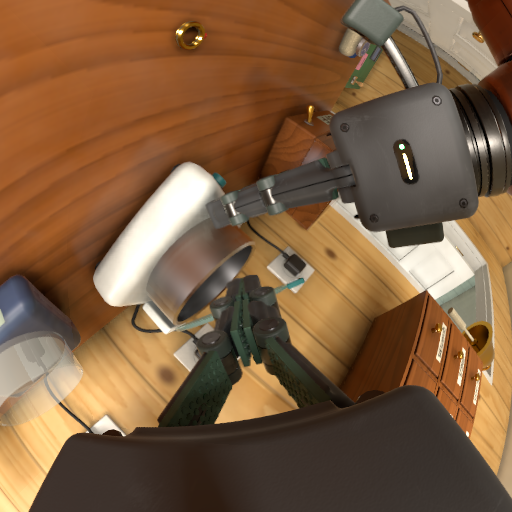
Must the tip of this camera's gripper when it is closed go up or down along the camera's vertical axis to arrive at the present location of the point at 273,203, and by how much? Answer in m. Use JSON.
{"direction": "up", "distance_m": 0.067}

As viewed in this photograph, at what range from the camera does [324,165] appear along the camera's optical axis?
12.0 cm

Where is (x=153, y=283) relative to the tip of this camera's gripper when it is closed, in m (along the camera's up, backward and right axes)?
(0.004, -0.059, -0.096)

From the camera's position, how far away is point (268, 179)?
0.154 m

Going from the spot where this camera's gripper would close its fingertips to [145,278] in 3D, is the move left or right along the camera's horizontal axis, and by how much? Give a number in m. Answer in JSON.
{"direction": "left", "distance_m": 0.103}

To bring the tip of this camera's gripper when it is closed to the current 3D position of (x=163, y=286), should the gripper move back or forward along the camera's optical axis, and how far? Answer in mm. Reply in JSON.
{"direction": "forward", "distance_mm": 54}

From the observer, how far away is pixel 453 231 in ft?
3.801

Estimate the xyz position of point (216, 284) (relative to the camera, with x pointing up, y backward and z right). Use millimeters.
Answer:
(-41, -341, -57)

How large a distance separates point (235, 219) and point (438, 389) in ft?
1.417

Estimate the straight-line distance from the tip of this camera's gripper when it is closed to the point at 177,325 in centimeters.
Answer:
15.0

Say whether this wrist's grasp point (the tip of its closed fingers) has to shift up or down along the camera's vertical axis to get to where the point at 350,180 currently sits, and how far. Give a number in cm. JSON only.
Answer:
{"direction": "up", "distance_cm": 6.7}

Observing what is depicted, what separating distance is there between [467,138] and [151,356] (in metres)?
0.443

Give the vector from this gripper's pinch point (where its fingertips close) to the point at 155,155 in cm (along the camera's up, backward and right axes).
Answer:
(12.1, -2.1, -8.3)

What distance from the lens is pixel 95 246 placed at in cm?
20.3

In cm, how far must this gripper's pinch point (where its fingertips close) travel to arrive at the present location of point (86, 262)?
17.4

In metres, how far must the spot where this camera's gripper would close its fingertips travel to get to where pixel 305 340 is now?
0.332

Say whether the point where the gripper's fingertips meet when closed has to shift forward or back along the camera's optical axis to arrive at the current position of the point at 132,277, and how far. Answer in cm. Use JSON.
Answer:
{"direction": "forward", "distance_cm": 4.1}

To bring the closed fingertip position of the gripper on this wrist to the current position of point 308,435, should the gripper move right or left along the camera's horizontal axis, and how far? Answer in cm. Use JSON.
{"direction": "right", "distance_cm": 1.6}

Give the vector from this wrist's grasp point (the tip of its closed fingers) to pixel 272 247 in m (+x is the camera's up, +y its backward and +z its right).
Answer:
(0.051, -0.381, 0.044)

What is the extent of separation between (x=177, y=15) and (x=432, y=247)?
169.8cm
